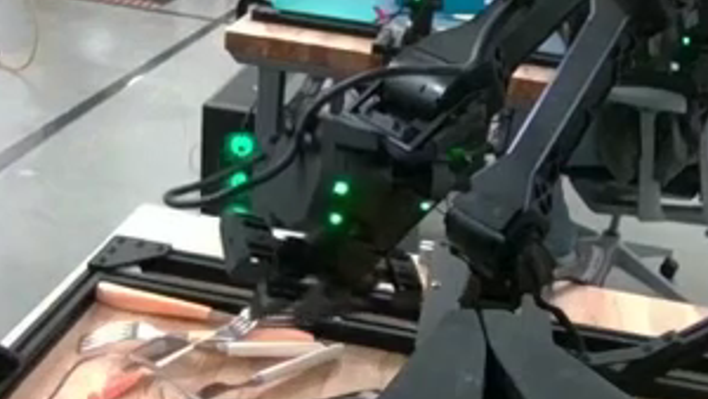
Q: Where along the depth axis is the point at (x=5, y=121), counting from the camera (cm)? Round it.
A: 332 centimetres
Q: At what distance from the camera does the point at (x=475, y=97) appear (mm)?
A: 529 millimetres
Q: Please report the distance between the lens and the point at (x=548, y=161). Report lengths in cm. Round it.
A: 63 centimetres
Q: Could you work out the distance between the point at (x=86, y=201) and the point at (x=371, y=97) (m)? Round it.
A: 2.42 metres
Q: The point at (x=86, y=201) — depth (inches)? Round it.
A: 109 inches
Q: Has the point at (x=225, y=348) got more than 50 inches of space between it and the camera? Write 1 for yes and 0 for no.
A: 0
